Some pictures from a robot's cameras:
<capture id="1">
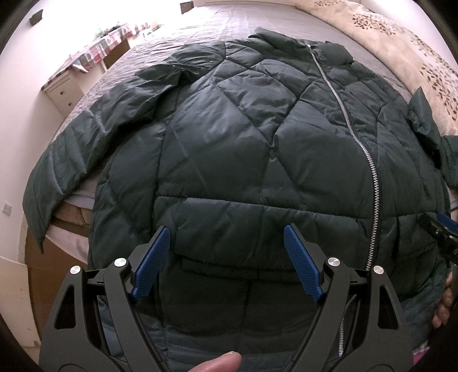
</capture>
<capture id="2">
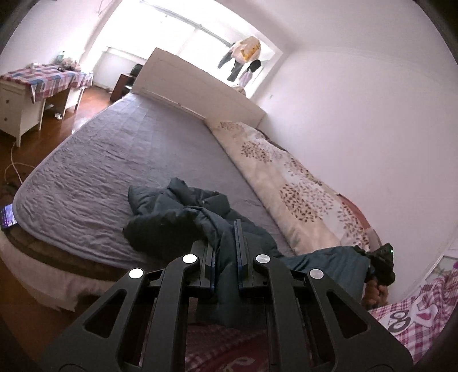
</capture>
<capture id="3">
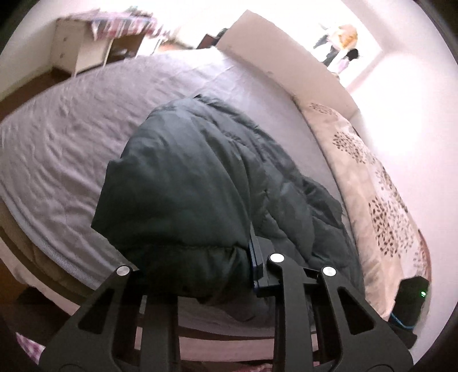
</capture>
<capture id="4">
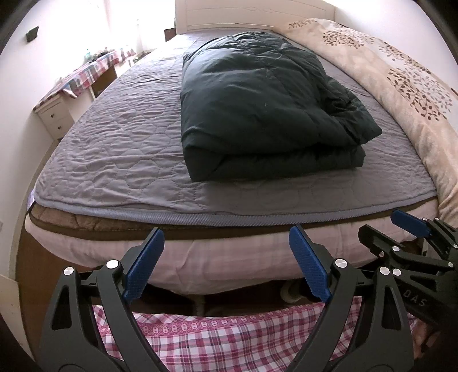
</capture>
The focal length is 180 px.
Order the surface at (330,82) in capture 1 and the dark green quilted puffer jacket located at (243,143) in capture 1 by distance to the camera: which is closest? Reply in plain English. Looking at the surface at (330,82) in capture 1 and the dark green quilted puffer jacket located at (243,143) in capture 1, what sits nearer the lens is the dark green quilted puffer jacket located at (243,143) in capture 1.
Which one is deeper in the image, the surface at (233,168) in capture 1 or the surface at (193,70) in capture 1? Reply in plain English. Measured from the camera, the farther of the surface at (193,70) in capture 1 and the surface at (233,168) in capture 1 is the surface at (193,70) in capture 1.
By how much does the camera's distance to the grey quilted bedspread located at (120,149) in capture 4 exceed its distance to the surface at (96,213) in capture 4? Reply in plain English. Subtracting the depth of the surface at (96,213) in capture 4 from that of the grey quilted bedspread located at (120,149) in capture 4 gives 67 mm.
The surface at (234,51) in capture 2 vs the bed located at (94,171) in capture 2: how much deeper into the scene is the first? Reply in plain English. The range offset of the surface at (234,51) in capture 2 beyond the bed located at (94,171) in capture 2 is 2262 mm.
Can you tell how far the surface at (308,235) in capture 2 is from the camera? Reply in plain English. Looking through the camera, the surface at (308,235) in capture 2 is about 792 mm away.
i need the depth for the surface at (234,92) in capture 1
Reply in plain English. From where the picture was taken, the surface at (234,92) in capture 1 is about 180 mm away.
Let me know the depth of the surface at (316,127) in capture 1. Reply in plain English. The surface at (316,127) in capture 1 appears at a camera distance of 147 mm.
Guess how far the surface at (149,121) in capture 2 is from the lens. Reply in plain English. The distance from the camera to the surface at (149,121) in capture 2 is 1076 mm.
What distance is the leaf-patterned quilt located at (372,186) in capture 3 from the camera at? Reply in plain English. The distance from the camera to the leaf-patterned quilt located at (372,186) in capture 3 comes out to 717 mm.
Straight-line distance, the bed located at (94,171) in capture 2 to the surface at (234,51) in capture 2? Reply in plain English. As the crow flies, the bed located at (94,171) in capture 2 to the surface at (234,51) in capture 2 is 3455 mm.
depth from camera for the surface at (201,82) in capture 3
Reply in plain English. The depth of the surface at (201,82) in capture 3 is 522 mm.
